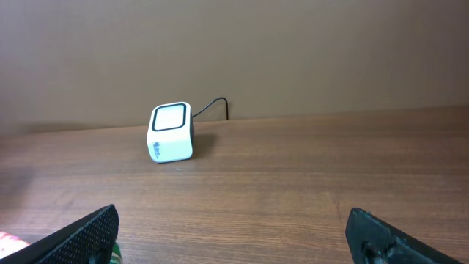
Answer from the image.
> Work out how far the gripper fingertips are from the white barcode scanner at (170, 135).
400 millimeters
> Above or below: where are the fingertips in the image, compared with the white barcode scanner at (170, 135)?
below
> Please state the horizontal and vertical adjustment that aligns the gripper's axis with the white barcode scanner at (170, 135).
126 millimeters to the left; 133 millimeters down
